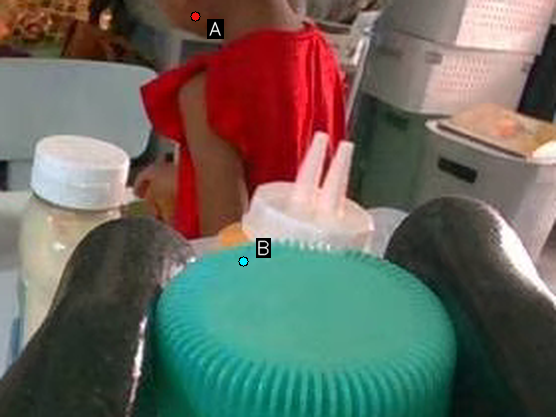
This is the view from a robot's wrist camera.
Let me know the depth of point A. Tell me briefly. Looking through the camera, point A is about 894 mm away.
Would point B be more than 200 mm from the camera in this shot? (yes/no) No
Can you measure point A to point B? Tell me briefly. The real-world distance between point A and point B is approximately 839 mm.
